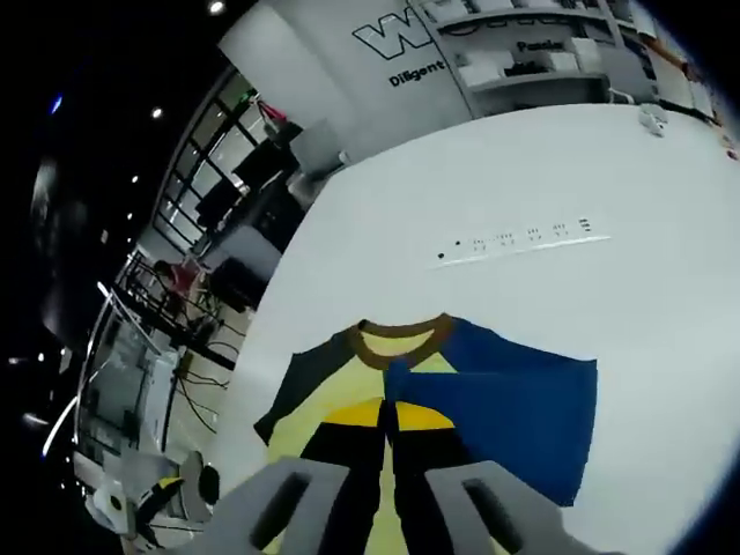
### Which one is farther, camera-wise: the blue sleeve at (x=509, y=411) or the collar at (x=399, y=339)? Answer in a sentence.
Of the pair the blue sleeve at (x=509, y=411) and the collar at (x=399, y=339), the one farther out is the collar.

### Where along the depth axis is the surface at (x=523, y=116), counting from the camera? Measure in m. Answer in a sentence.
Seen from the camera, the surface at (x=523, y=116) lies at a depth of 0.509 metres.

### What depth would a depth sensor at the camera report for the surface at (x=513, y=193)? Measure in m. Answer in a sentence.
Looking through the camera, the surface at (x=513, y=193) is about 0.354 metres away.

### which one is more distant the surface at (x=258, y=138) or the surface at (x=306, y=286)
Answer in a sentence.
Of the surface at (x=258, y=138) and the surface at (x=306, y=286), the camera is farther from the surface at (x=258, y=138).

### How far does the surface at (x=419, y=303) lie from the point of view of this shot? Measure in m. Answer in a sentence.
Looking through the camera, the surface at (x=419, y=303) is about 0.330 metres away.

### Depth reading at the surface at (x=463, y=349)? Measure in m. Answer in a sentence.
In camera coordinates, the surface at (x=463, y=349) has a depth of 0.254 metres.

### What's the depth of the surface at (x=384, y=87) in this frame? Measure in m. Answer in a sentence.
In this image, the depth of the surface at (x=384, y=87) is roughly 1.696 metres.

